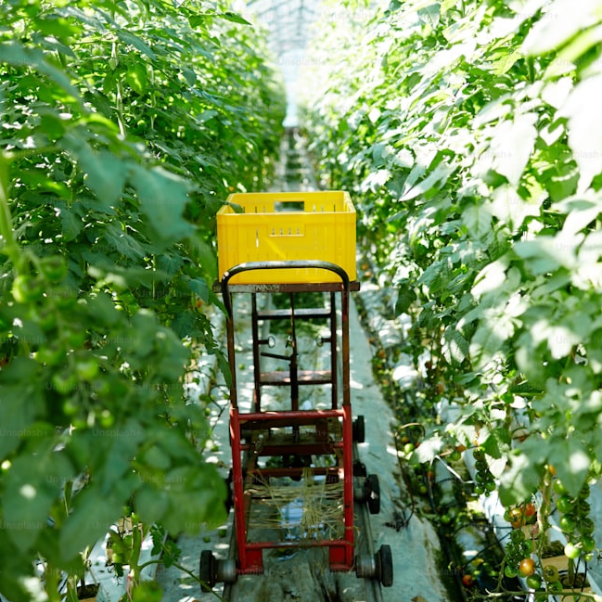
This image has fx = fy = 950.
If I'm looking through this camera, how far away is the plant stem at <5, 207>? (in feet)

Roughly 4.9 feet.

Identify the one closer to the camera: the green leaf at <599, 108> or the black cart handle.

The green leaf.

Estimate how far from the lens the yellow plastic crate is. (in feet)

Roughly 7.7 feet.

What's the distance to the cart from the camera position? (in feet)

Roughly 9.3 feet.

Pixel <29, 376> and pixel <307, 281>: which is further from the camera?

Pixel <307, 281>.

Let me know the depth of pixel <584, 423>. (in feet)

Roughly 4.9 feet.

